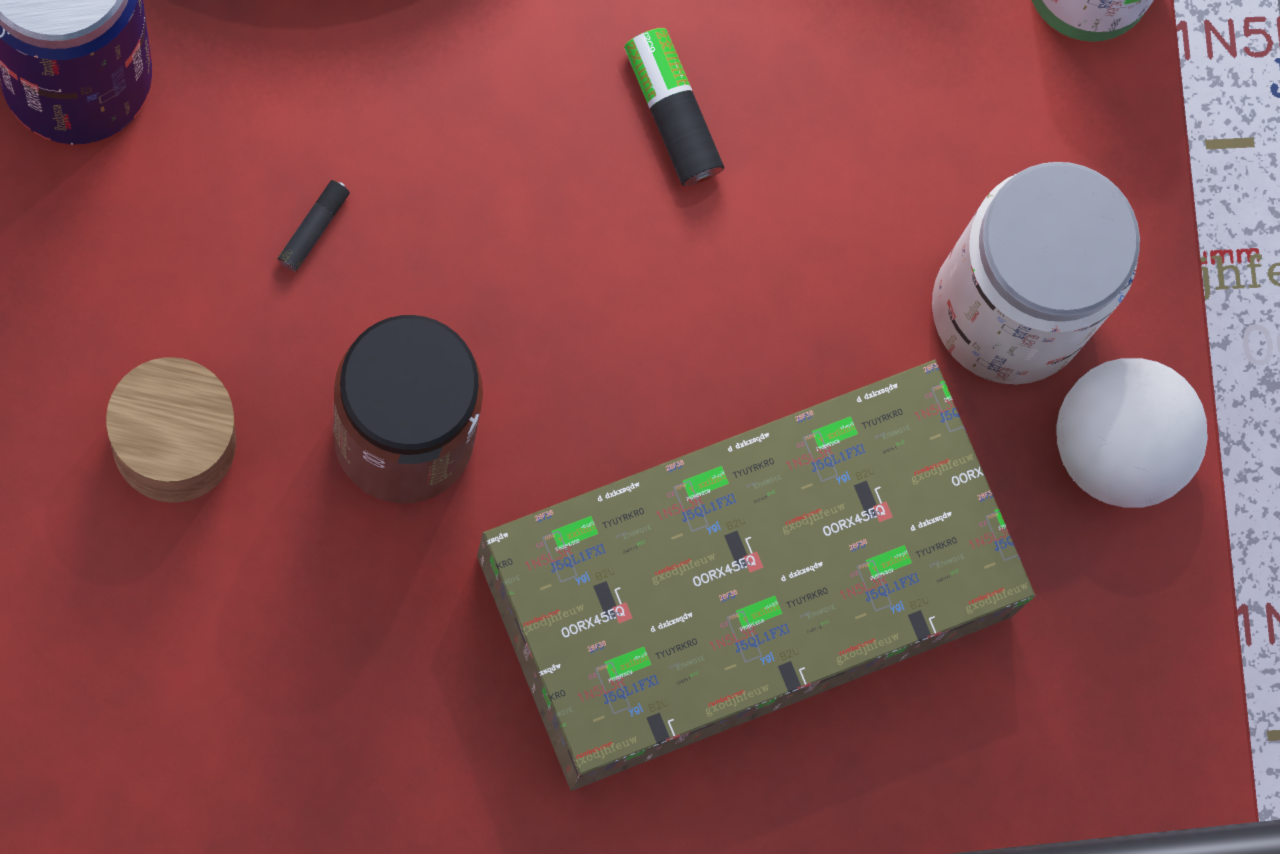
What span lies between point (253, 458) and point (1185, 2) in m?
0.955

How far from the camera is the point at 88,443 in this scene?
5.672 ft

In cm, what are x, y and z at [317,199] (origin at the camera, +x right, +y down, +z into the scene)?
(-14.5, -10.2, 175.4)

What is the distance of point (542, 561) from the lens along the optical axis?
5.488 feet

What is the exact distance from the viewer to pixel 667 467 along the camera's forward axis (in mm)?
1686

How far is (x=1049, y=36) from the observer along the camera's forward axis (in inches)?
71.04

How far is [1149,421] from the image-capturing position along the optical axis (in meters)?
1.701

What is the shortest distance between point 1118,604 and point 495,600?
11.02 inches

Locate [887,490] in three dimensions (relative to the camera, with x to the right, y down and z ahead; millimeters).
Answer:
(107, 28, 1692)

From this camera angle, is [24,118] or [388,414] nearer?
[388,414]

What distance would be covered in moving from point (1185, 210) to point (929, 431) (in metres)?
0.186

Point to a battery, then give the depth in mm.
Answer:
(313, 225), 1747 mm

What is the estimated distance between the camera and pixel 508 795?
5.617 feet

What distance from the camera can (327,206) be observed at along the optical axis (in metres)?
1.749

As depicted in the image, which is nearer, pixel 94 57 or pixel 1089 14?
pixel 94 57

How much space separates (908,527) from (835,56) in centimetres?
24.0

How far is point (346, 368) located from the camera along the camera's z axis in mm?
1627
